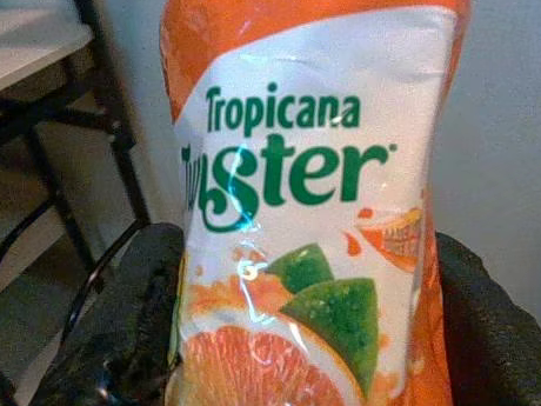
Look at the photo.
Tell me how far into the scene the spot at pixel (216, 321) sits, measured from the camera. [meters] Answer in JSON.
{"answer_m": 0.061}
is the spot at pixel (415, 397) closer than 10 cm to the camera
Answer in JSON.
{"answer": true}
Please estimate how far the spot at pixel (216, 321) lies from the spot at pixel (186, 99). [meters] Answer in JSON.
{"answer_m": 0.032}
